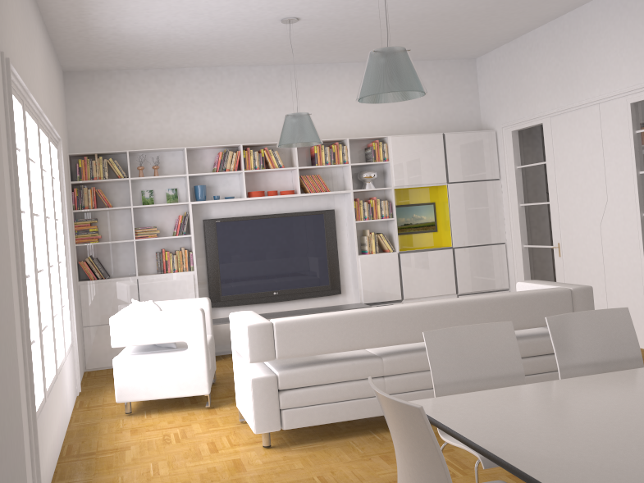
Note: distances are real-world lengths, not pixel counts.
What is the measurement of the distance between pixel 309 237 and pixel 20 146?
194 inches

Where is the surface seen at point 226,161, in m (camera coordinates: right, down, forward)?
(-1.16, -0.97, 8.68)

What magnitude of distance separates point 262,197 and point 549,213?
13.1ft

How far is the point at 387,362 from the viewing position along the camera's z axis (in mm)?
5089

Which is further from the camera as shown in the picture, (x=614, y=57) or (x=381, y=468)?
(x=614, y=57)

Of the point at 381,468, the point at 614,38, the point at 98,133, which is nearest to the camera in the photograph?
the point at 381,468

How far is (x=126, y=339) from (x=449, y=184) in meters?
4.90

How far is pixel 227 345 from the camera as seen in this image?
891 cm

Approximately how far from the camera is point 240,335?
507cm

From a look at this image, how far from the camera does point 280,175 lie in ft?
29.7

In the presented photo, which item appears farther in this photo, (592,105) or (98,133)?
(98,133)

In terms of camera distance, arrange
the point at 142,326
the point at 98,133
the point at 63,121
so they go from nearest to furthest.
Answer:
the point at 142,326, the point at 63,121, the point at 98,133

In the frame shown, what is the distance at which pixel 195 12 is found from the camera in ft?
21.6

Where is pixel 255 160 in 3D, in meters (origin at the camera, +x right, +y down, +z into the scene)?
(-0.81, -0.98, 8.75)

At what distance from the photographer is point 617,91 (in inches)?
283

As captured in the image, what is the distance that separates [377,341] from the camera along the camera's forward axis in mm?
5060

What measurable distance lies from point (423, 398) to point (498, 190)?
4957 mm

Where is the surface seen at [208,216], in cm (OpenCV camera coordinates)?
(-138, -30, 883)

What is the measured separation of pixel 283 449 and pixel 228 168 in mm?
4477

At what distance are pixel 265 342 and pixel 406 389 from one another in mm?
1060

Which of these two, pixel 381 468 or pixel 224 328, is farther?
pixel 224 328

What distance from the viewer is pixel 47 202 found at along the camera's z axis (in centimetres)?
605

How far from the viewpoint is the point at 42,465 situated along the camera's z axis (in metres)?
4.21
